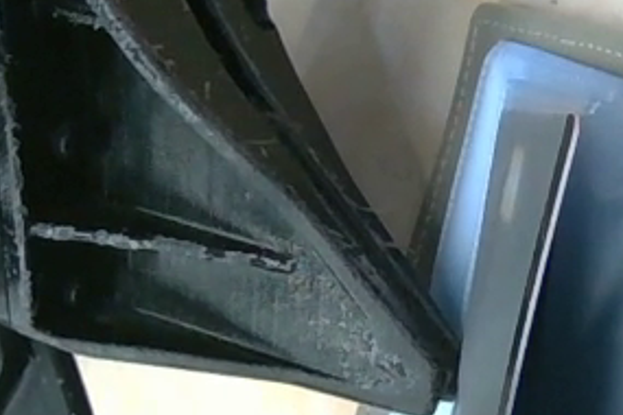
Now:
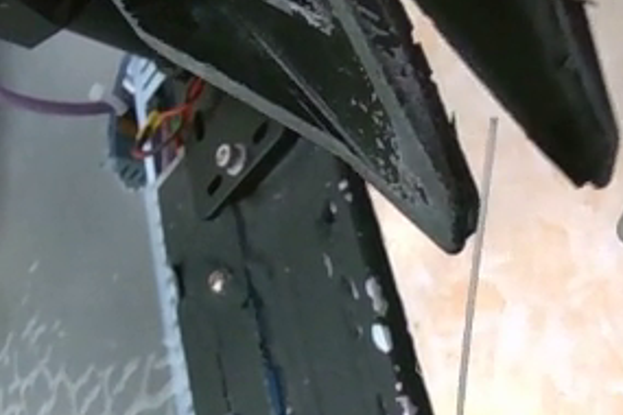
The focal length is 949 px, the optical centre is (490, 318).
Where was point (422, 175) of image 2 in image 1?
moved
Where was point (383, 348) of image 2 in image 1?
out of view
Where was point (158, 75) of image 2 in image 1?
out of view
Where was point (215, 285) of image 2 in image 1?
out of view
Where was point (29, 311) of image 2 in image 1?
out of view
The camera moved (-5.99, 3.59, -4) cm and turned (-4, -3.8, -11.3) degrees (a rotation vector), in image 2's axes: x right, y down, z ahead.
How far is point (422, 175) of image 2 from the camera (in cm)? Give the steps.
Same point in image 1: it moved, so can't triangulate
Estimated depth ≈ 13.6 cm
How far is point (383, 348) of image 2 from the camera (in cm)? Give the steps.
Same point in image 1: out of view, so can't triangulate
Estimated depth ≈ 31.5 cm
